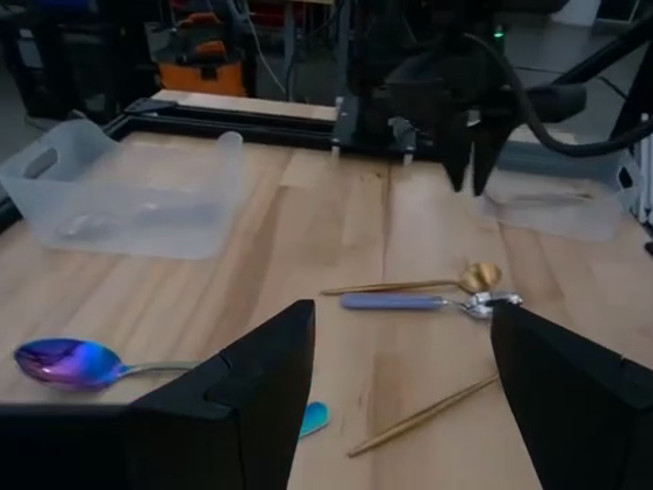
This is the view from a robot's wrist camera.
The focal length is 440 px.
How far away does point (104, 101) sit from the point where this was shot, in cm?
272.8 centimeters.
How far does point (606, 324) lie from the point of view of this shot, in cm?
39.0 centimeters.
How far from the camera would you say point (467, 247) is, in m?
0.484 meters.
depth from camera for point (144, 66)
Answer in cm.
275.8 centimeters.
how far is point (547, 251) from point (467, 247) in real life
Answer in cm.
9.5 centimeters.
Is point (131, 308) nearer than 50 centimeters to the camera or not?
Yes.
